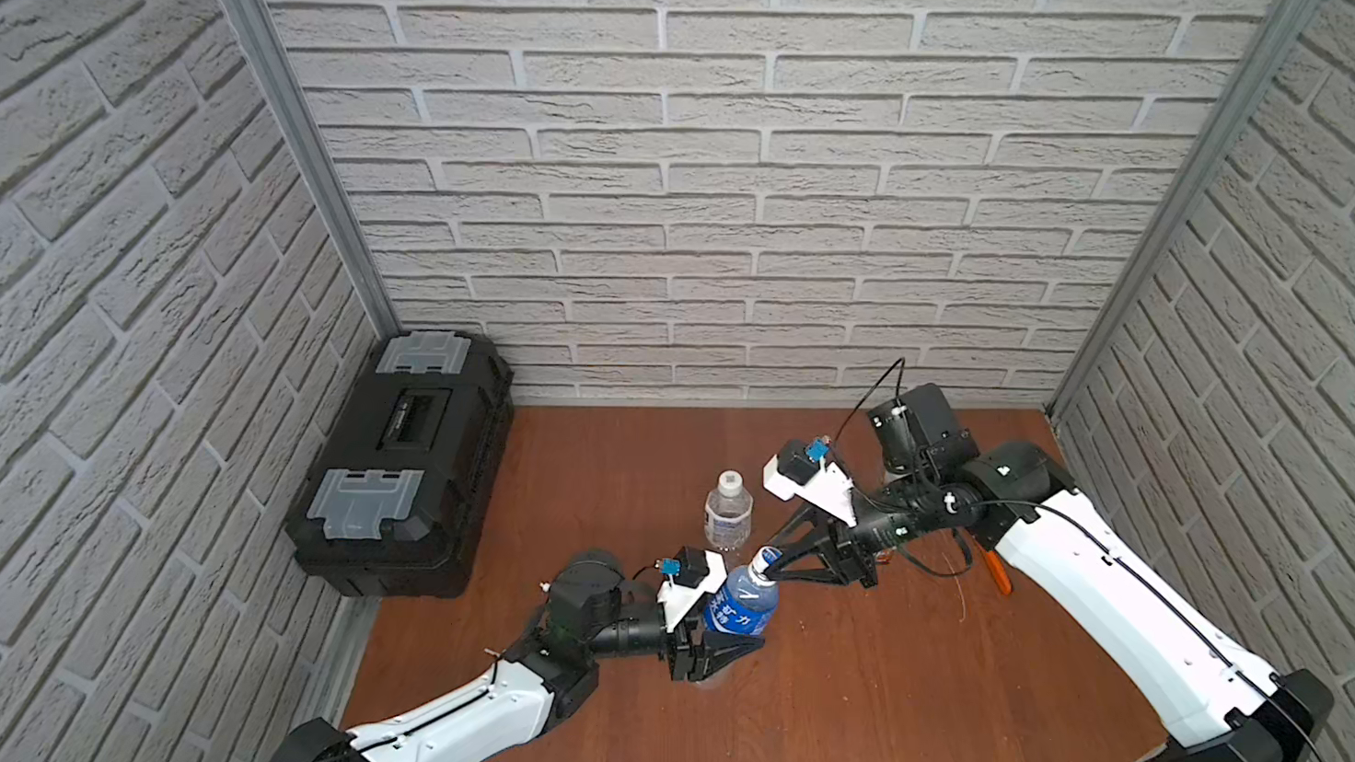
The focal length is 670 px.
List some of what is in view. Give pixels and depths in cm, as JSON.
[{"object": "clear labelled standing bottle", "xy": [729, 515], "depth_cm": 87.1}, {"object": "black plastic toolbox", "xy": [396, 500], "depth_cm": 87.0}]
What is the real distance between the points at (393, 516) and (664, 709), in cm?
42.8
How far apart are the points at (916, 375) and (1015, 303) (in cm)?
20.3
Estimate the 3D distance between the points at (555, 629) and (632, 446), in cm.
56.4
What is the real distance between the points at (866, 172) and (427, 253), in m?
0.670
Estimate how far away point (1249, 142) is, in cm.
84.0
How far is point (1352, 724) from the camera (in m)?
0.698
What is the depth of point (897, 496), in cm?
60.1
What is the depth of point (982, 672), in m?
0.917
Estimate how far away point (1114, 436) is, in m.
1.114
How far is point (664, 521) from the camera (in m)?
1.074
